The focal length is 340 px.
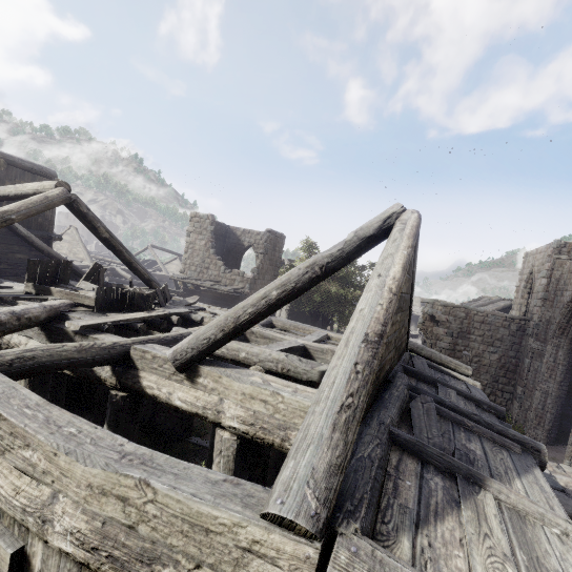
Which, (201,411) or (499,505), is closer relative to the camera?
(499,505)

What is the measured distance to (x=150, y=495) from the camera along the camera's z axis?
259cm

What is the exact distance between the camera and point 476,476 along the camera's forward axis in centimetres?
368

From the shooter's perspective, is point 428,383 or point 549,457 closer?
point 428,383

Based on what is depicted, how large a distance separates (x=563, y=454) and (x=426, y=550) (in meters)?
18.2

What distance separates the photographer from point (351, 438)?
102 inches

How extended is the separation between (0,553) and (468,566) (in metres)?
3.98

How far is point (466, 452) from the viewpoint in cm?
419

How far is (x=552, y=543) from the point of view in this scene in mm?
3116

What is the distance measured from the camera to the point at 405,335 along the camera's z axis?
27.5 ft

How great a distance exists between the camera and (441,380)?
7593 mm

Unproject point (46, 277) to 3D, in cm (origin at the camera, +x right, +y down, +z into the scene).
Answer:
(-615, -21, 906)

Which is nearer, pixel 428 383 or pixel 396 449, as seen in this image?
pixel 396 449

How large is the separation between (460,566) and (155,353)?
4993 millimetres

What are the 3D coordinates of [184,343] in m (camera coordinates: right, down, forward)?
(-1.60, 0.93, 5.47)

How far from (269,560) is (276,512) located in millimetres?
331

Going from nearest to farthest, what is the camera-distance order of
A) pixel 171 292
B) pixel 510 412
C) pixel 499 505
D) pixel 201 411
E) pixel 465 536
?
pixel 465 536 → pixel 499 505 → pixel 201 411 → pixel 510 412 → pixel 171 292

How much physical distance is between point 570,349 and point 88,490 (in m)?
20.1

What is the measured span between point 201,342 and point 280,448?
78.8 inches

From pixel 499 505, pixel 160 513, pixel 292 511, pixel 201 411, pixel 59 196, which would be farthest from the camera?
pixel 59 196

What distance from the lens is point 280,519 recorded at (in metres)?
2.15

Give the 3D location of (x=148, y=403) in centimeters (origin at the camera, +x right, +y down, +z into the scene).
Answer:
(-581, 503, 1468)

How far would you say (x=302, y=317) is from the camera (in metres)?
40.2
